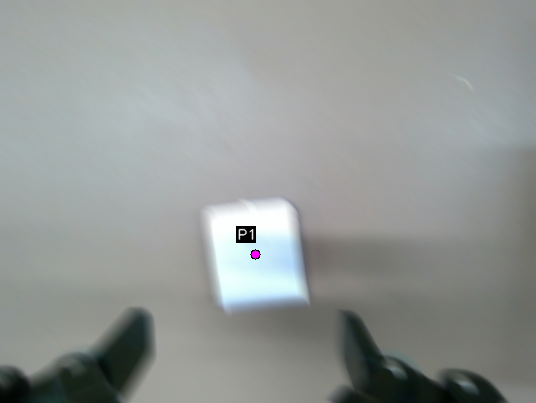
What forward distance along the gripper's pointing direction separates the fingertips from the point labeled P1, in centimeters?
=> roughly 11.1 centimetres
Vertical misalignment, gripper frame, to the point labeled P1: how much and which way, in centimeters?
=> 0.3 centimetres up
